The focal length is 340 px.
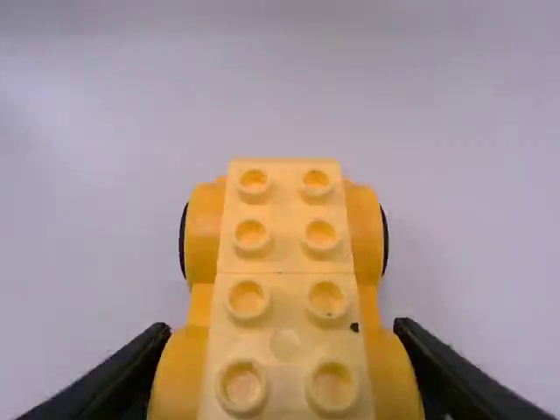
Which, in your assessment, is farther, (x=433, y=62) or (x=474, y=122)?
(x=433, y=62)

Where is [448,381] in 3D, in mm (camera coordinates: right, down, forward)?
(31, 31, 64)

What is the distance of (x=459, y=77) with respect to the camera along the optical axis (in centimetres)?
19.5

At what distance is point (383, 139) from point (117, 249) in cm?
12.5

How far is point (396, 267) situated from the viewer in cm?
12.3

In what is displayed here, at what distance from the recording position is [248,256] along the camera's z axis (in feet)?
0.257

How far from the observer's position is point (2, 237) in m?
0.130

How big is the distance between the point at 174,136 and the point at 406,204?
0.110m

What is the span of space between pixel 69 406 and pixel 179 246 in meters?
0.047

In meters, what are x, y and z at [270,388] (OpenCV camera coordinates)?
(-0.002, 0.032, 0.062)

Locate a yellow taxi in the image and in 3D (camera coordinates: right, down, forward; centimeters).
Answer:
(285, 262), at (0.1, 1.1, 7.8)

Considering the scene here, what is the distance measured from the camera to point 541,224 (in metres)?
0.134

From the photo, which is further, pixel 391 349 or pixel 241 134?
pixel 241 134

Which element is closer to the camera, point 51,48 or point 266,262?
point 266,262

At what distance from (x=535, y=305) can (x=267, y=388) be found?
0.103m

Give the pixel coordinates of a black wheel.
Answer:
(385, 240)

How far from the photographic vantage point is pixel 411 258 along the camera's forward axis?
125 mm

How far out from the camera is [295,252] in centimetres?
8.0

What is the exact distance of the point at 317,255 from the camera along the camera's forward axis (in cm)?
7.8
